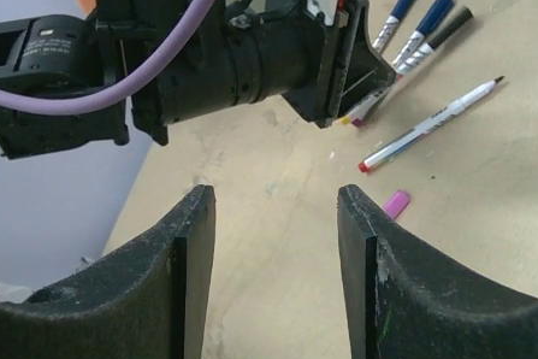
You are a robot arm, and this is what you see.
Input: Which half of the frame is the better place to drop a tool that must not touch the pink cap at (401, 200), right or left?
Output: left
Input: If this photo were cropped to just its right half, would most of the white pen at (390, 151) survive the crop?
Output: yes
